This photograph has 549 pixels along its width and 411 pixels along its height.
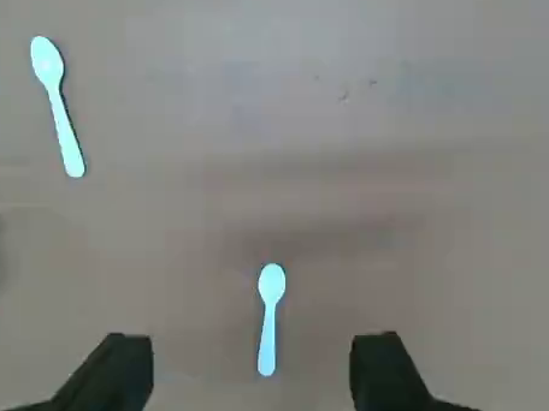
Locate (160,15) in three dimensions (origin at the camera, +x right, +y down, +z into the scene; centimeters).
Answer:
(-12.3, -20.7, 50.2)

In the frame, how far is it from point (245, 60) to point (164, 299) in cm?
30.5

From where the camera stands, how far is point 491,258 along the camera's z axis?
1.833ft

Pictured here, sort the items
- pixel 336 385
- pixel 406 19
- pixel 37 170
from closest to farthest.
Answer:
pixel 406 19
pixel 37 170
pixel 336 385

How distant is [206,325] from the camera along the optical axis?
589mm

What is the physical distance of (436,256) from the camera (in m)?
0.560

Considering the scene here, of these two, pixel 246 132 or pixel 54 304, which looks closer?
pixel 246 132

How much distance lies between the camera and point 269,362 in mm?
597

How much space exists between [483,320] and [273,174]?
32.0cm

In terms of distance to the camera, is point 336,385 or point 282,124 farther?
point 336,385

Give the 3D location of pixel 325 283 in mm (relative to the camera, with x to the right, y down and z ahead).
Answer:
(63, 95, 572)

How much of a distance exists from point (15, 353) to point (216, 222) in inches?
12.56

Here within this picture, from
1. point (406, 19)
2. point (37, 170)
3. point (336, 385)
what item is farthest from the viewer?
point (336, 385)

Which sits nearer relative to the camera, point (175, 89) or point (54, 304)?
point (175, 89)

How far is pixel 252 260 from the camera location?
56.7cm

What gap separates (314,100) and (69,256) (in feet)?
1.148

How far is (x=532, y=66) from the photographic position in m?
0.504

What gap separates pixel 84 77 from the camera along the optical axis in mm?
520

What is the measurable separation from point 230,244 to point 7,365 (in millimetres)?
338

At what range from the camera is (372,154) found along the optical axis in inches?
20.97

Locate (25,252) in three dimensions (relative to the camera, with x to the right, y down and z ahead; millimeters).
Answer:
(-303, 58, 573)

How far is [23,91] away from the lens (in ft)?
1.725

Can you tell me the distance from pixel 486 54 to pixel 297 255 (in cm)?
31.2
